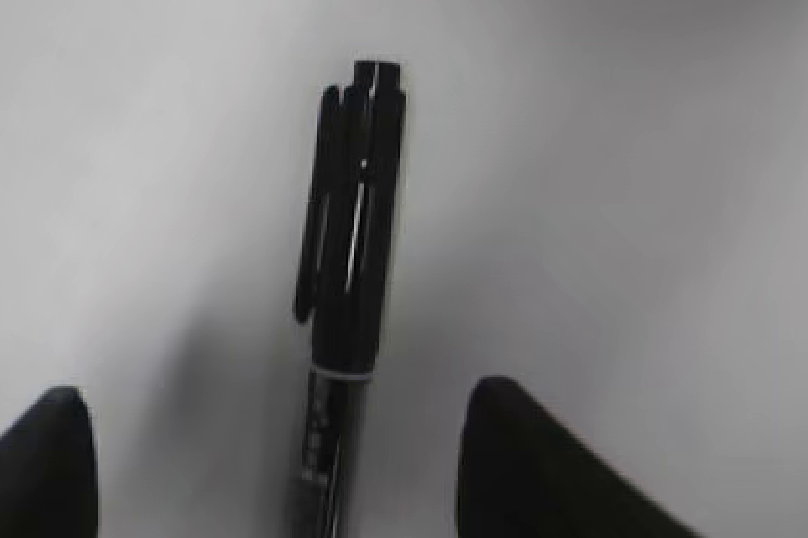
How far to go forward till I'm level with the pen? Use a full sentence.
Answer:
Projected onto the approach axis, the distance from the fingertips to the pen comes to 4.1 cm.
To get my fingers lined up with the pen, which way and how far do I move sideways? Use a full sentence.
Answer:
The lateral shift required before the jaws line up with the pen is 1.2 cm right.
